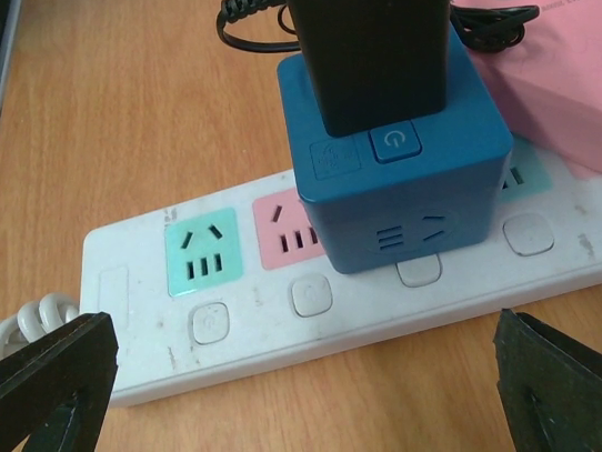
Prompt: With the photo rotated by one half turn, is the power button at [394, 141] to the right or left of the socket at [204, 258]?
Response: left

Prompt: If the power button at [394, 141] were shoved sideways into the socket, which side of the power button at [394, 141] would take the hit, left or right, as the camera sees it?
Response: left

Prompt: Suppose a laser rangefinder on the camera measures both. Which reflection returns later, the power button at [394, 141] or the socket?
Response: the socket

